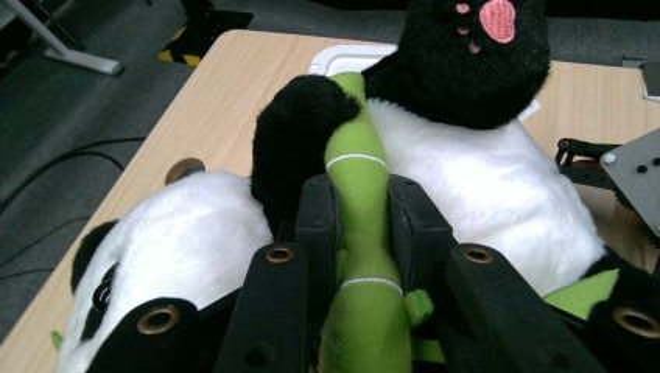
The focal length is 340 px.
Estimate the camera's range to pixel (380, 168). Answer in a sentence.
Answer:
Pixel (380, 168) has a depth from the camera of 10.0 centimeters.
How much is the distance from pixel (28, 297) to the green bamboo stalk at (358, 156)? Answer in a sentence.
Answer:
Pixel (28, 297) and the green bamboo stalk at (358, 156) are 140.9 centimeters apart.
I want to know how far the green bamboo stalk at (358, 156) is from the camera. Answer in a sentence.
Answer:
The green bamboo stalk at (358, 156) is at a depth of 9.9 centimeters.
Looking at this photo, is pixel (220, 89) or pixel (28, 297) farther from where the picture was taken? Answer in a sentence.
Answer:
Between pixel (28, 297) and pixel (220, 89), the one that lies farther from the camera is pixel (28, 297).
